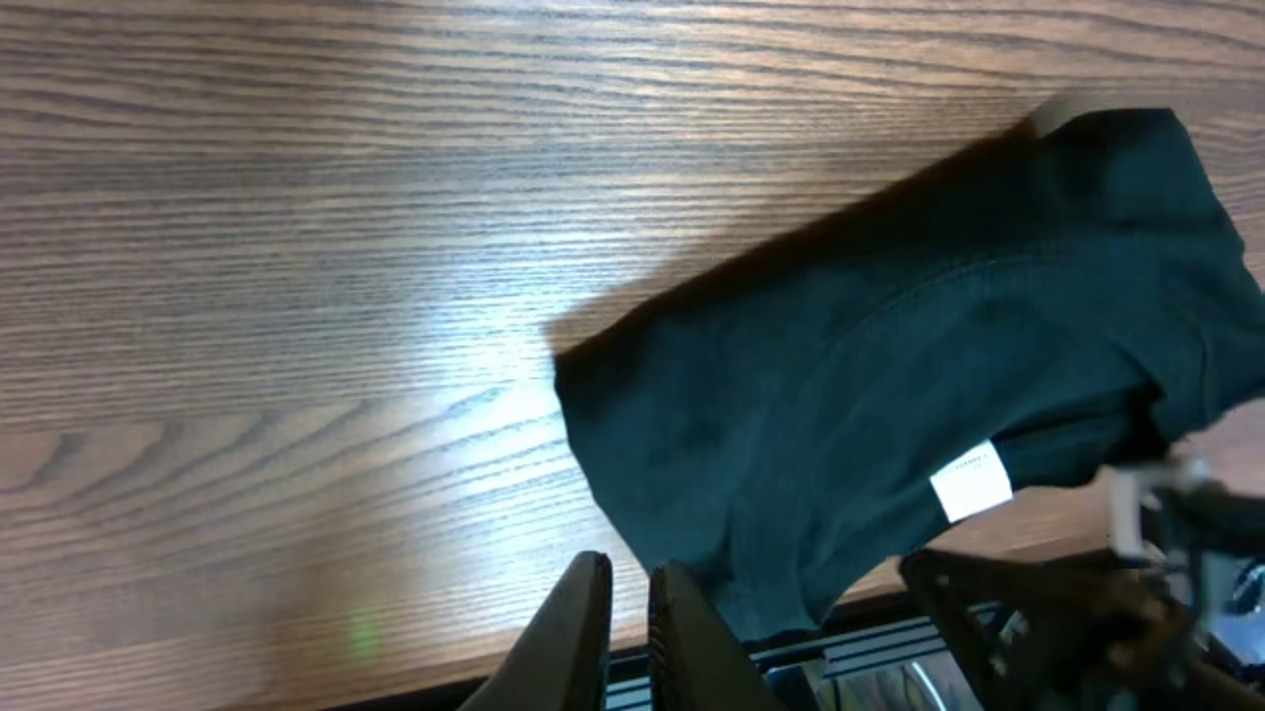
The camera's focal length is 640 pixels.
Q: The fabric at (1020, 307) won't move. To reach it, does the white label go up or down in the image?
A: Up.
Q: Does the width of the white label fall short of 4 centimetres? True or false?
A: True.
